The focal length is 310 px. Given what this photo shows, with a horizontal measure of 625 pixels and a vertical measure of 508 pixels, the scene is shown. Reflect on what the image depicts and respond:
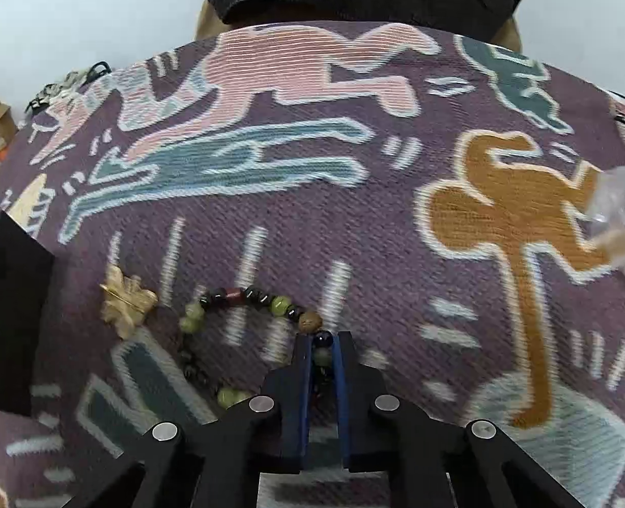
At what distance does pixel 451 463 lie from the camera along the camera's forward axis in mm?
59

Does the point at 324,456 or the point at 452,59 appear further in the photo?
the point at 452,59

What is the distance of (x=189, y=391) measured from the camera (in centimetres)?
12.0

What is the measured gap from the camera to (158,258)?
15.7 centimetres

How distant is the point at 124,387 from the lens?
4.81 inches

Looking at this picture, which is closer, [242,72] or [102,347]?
[102,347]

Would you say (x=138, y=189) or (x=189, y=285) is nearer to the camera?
(x=189, y=285)

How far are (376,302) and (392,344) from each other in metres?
0.020

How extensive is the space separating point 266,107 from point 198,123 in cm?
5.5

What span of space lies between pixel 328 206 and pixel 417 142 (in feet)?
0.251

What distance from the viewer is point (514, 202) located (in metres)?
0.153

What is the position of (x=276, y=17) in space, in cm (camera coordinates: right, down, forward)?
(-5.4, -34.1, 35.5)

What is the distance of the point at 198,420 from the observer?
11.4cm

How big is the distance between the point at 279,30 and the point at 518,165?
22.4cm

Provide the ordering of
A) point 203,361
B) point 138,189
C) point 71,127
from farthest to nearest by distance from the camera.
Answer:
1. point 71,127
2. point 138,189
3. point 203,361

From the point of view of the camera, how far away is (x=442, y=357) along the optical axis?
11.8cm

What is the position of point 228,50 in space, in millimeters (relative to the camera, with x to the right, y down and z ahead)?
(-78, -187, 237)

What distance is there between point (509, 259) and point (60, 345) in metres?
0.255

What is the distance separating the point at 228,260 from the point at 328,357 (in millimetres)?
68

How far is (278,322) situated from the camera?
134mm

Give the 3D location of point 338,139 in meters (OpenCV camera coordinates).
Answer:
(0.016, -0.073, 0.190)

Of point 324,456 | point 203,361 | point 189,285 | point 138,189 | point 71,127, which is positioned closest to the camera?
point 324,456

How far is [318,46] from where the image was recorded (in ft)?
0.750
